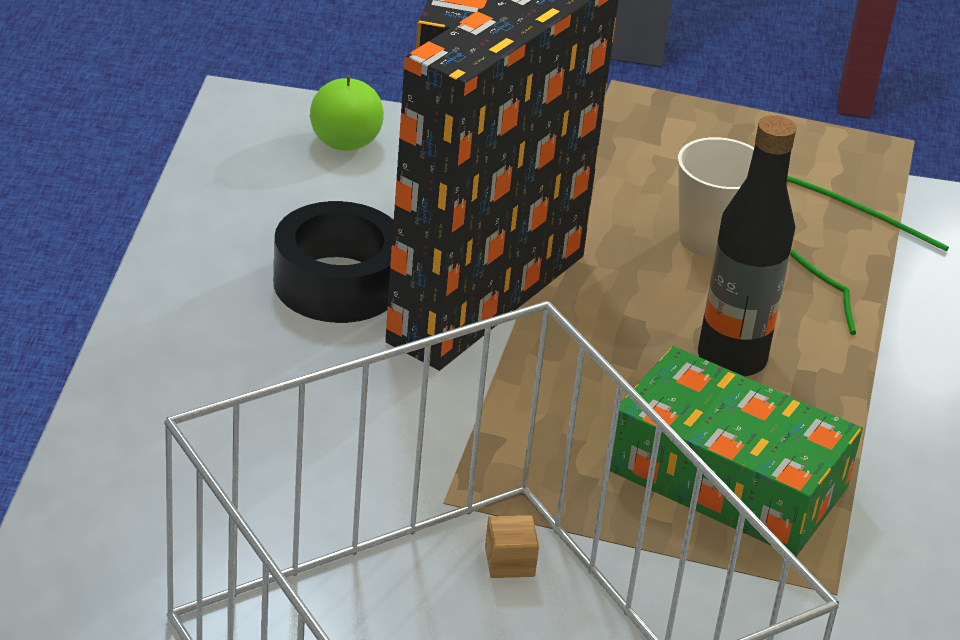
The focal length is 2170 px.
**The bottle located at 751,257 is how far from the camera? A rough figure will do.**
around 1.7 metres

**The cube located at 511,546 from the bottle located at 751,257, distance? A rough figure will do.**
around 0.3 metres

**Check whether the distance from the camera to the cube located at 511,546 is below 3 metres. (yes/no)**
yes

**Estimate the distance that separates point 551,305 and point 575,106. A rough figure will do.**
around 0.3 metres

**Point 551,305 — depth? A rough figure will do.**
around 1.6 metres

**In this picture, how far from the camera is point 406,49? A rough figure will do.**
around 3.8 metres

